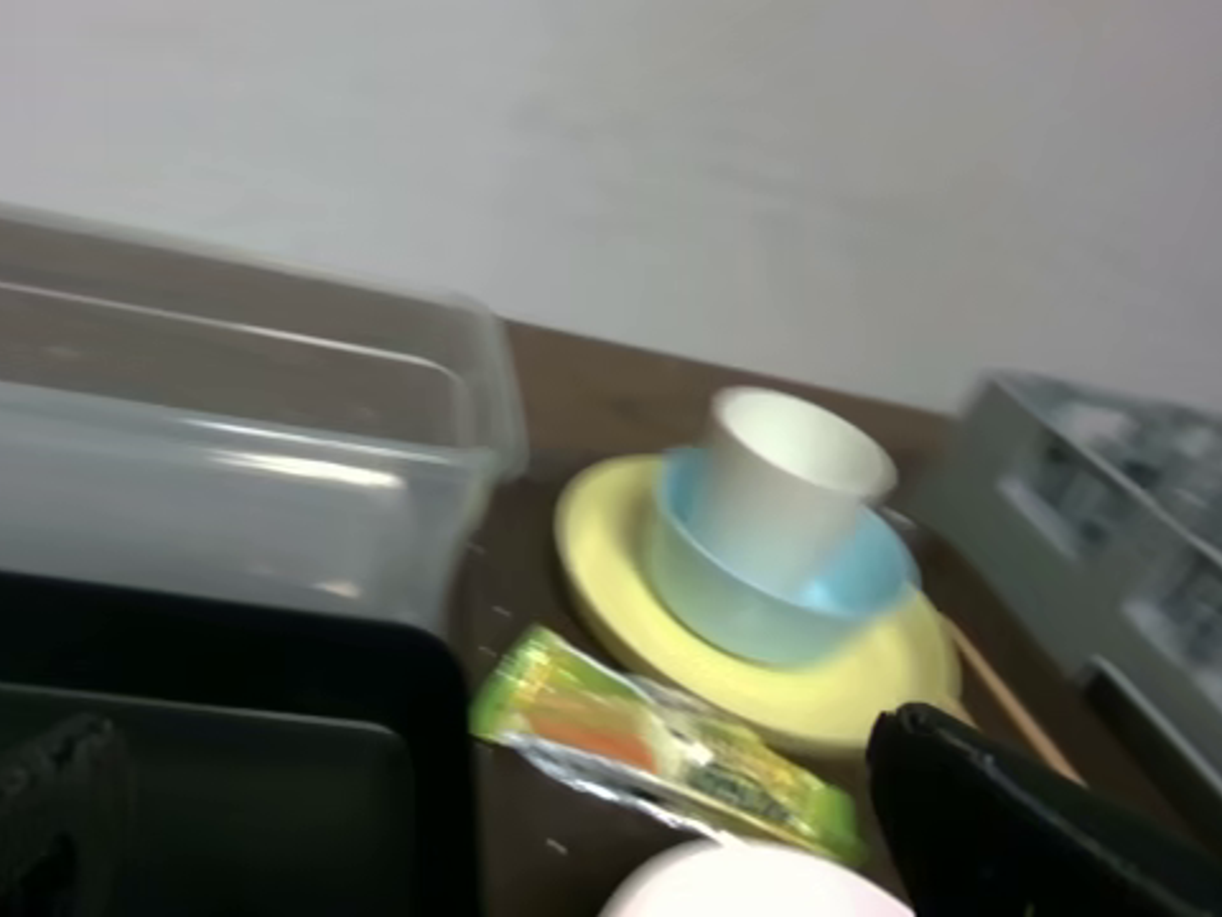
Q1. How long is the snack wrapper at (617, 734), measured along its longest visible side? Answer in a sentence.
A1. Judging from the image, the snack wrapper at (617, 734) is about 5.7 inches long.

Q2. how far is it the snack wrapper at (617, 734) to the yellow plate at (813, 704)
Answer in a sentence.
A2. The direct distance between the snack wrapper at (617, 734) and the yellow plate at (813, 704) works out to 3.8 inches.

Q3. Looking at this photo, what's the depth of the snack wrapper at (617, 734)? Answer in a sentence.
A3. The distance between the lens and the snack wrapper at (617, 734) is 11.9 inches.

